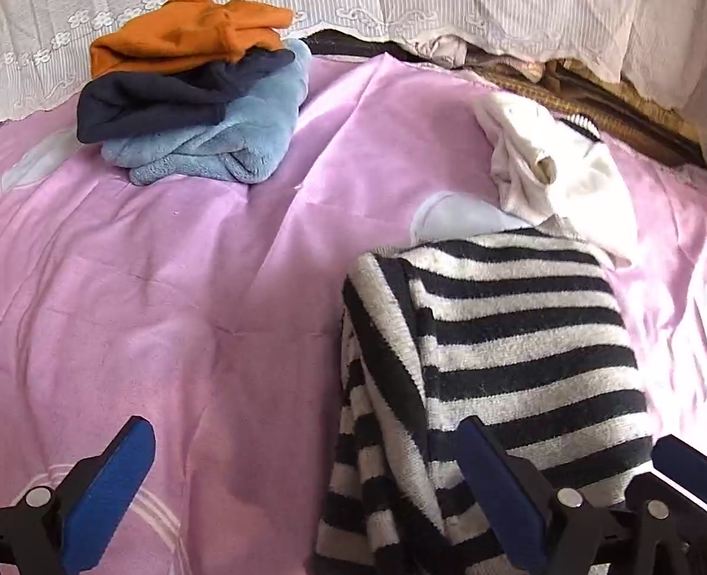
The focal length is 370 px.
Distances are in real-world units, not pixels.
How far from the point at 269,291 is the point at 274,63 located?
0.855 ft

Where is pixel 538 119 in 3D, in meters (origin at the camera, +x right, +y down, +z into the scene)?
(0.237, -0.212, 0.384)

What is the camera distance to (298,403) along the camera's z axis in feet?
0.651

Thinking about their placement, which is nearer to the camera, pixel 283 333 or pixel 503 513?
pixel 503 513

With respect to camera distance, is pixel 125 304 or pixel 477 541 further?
pixel 125 304

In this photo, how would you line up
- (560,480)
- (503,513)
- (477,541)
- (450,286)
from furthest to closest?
(450,286) → (560,480) → (477,541) → (503,513)

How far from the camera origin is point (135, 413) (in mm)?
173

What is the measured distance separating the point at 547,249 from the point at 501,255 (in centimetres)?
3.8

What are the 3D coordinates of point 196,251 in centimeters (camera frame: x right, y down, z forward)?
(-11.7, -2.9, 25.8)

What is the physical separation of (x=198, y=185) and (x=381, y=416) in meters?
0.262

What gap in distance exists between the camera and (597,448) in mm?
137

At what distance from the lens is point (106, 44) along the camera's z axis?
202 millimetres

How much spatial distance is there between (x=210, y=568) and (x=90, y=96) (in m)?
0.363

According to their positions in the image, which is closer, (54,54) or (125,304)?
(125,304)

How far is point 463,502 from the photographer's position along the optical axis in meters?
0.120

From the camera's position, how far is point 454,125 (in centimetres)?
43.0

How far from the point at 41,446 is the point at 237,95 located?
29.7 cm

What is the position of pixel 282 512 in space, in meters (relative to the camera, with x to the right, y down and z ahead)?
(-0.034, 0.114, 0.158)

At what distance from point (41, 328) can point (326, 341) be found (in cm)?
21.1

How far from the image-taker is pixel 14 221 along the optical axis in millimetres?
263

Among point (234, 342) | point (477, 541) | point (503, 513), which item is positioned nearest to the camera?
point (503, 513)

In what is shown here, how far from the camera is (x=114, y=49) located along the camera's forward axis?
0.208 m

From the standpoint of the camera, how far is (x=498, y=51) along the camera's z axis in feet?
1.670
